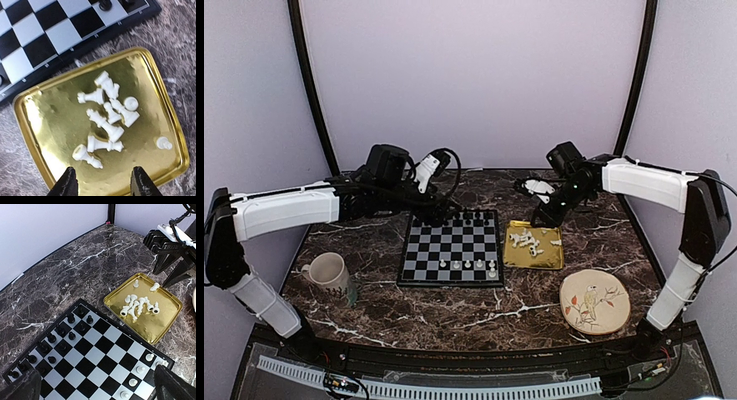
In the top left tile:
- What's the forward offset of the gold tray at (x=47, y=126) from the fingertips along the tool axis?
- 95 mm.
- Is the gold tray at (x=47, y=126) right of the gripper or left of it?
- Left.
